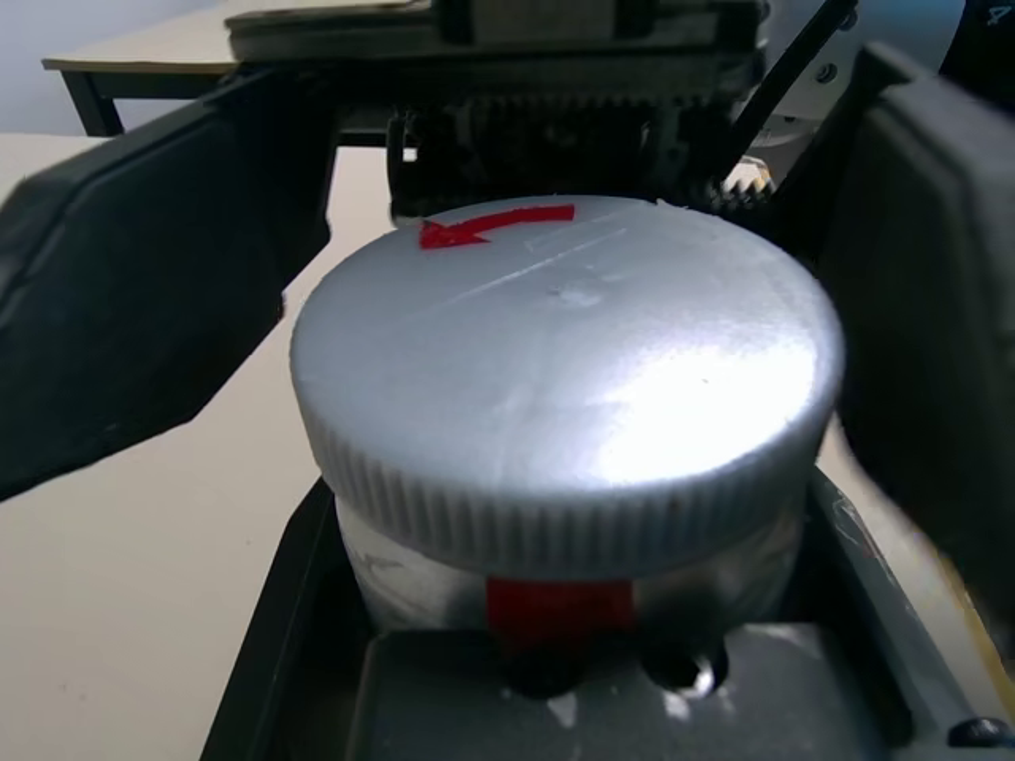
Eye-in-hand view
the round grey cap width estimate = 0.055 m
